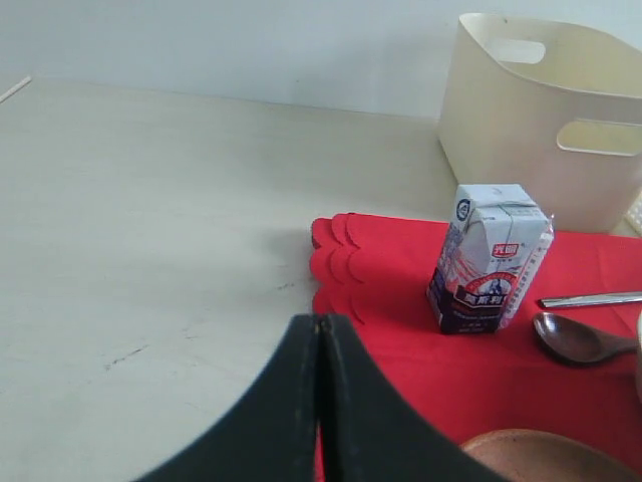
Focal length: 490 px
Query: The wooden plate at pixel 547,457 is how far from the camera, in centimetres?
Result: Roughly 27.7cm
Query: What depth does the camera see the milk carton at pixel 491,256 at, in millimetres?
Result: Roughly 303mm
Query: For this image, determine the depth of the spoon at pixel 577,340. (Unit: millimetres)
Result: Roughly 352mm
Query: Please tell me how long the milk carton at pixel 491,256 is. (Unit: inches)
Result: Roughly 4.2in
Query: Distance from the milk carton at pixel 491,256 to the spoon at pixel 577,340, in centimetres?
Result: Roughly 11.1cm
